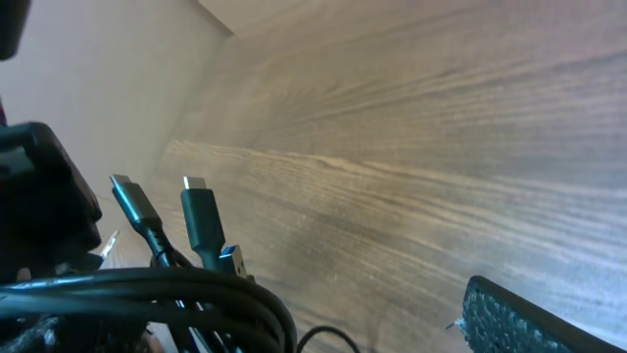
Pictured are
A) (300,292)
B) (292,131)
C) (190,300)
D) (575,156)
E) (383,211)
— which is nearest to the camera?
(190,300)

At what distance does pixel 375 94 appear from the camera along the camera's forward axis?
0.411 m

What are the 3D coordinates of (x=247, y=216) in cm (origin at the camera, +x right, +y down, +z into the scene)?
(-9.6, 6.3, 48.5)

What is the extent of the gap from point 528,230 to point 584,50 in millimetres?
161

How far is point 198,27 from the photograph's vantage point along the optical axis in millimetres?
983

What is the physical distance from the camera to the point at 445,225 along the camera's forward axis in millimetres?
273

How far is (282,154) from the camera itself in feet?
1.626

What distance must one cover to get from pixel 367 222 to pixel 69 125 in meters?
0.825

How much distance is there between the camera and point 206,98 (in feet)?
2.956

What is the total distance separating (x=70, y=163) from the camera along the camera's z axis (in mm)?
141

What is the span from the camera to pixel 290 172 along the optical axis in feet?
1.512

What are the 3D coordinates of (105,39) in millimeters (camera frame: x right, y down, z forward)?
(-538, -354, 825)

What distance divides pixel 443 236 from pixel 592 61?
183mm

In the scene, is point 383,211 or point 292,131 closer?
point 383,211

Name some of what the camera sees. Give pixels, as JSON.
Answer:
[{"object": "plugs", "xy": [201, 226]}]

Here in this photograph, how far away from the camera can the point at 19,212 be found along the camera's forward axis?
0.132m

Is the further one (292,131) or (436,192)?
(292,131)
